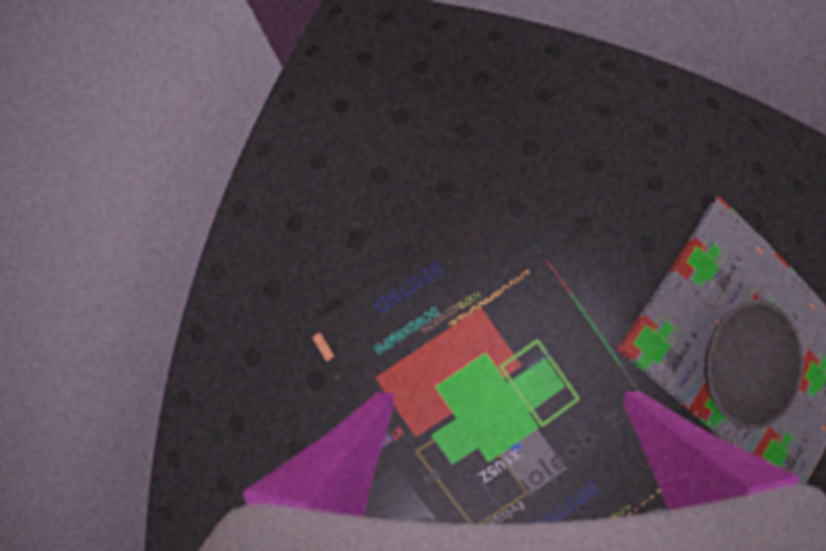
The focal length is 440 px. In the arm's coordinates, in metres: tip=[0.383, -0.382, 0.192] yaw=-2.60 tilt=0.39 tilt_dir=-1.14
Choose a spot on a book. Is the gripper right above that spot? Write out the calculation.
Book: at (492, 382)
Where the gripper would land: (489, 383)
Error right in the picture ~ 0.001 m
Error up in the picture ~ 0.000 m
Picture right, in the arm's axes = (cos(yaw), sin(yaw)) = (cos(-2.60), sin(-2.60)) = (-0.857, -0.516)
Picture up, in the arm's axes = (-sin(yaw), cos(yaw)) = (0.516, -0.857)
Move = error right * picture right + error up * picture up = 0.001 * (-0.857, -0.516) + 0.000 * (0.516, -0.857) = (-0.001, -0.001) m
Target = tip + move = (0.383, -0.382) + (-0.001, -0.001) = (0.382, -0.383) m
Length of the move = sqrt((-0.001)**2 + (-0.001)**2) = 0.001 m
Lined up (within 0.02 m)? 0.001 < 0.02, so yes
